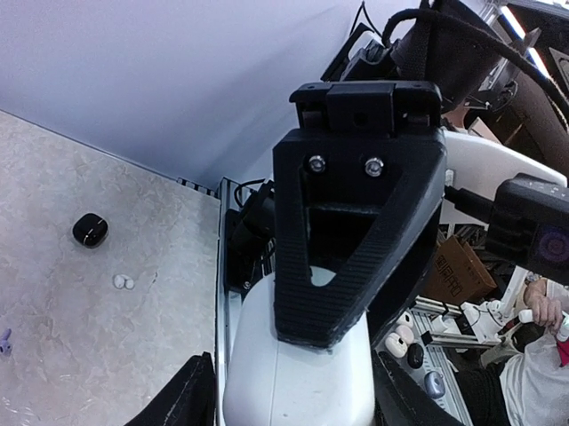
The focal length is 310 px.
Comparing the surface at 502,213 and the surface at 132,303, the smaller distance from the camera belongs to the surface at 502,213.
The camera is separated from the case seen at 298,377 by 70 mm.
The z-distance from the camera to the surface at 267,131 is 660 mm.
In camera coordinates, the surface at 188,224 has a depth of 546 mm.
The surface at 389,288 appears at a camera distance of 118 mm.
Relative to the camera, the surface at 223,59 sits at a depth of 549 mm.
